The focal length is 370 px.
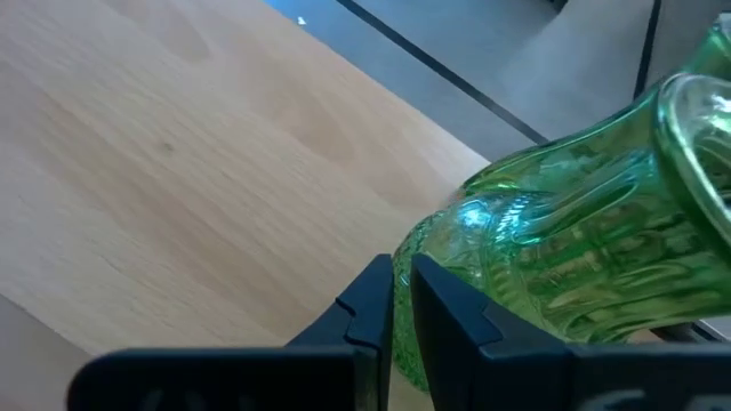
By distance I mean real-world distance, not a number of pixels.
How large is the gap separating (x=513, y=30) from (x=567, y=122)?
0.655 m

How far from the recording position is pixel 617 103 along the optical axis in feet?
7.045

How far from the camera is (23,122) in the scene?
0.506ft

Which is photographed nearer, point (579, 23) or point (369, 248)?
point (369, 248)

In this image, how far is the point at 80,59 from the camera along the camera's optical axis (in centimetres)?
17.5

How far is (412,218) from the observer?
0.643ft

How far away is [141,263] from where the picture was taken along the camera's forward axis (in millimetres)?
146

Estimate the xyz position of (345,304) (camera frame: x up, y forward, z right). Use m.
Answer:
(-0.019, 0.072, -0.005)

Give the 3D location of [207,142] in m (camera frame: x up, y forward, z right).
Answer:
(0.031, 0.178, -0.080)

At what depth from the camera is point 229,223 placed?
0.163 m

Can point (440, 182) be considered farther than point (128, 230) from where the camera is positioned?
Yes

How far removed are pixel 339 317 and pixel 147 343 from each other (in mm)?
107

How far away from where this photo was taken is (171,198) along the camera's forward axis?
160 mm

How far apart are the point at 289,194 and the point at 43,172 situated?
0.098m

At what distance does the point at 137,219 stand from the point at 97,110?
0.192 feet

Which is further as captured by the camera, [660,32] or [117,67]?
[660,32]

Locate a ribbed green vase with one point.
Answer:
(548,251)

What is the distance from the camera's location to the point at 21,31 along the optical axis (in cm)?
17.1
